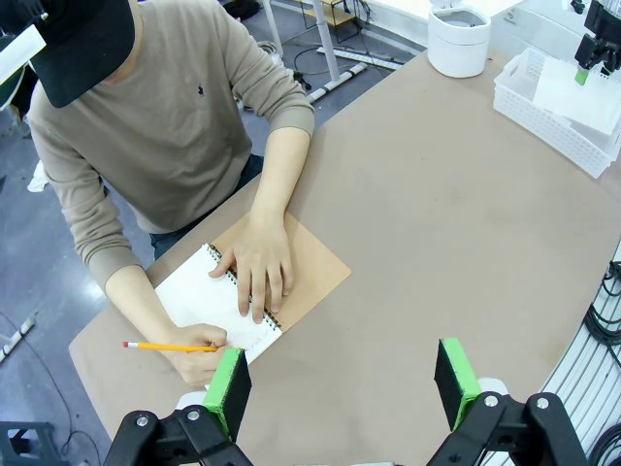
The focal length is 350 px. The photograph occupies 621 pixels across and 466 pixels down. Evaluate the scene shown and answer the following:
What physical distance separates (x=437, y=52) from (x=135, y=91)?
623mm

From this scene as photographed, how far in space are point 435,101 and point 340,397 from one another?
59.3cm

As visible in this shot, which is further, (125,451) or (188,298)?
(188,298)

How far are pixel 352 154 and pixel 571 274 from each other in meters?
0.440

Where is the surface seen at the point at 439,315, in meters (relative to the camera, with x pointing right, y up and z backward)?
(0.187, -0.111, -0.472)

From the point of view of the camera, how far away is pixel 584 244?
1.542 feet

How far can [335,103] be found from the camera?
202.3 centimetres

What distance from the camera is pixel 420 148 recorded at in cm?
61.6

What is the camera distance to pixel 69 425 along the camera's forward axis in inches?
50.90

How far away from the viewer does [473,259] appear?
19.67 inches

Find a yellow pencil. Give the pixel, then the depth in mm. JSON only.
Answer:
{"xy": [166, 347], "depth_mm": 414}

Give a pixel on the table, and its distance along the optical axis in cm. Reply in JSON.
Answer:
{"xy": [436, 223], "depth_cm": 53.9}

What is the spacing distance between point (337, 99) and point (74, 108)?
5.865ft

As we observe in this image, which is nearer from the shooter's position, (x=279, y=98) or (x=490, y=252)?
(x=490, y=252)

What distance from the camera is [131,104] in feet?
1.697

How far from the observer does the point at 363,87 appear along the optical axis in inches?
80.77

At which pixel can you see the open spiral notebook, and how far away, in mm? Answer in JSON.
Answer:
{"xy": [210, 296], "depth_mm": 542}

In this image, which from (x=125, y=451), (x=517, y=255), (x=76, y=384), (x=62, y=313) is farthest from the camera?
(x=62, y=313)

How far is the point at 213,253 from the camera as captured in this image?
1.883 feet

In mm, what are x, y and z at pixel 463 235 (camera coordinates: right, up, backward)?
(245, 3, -522)
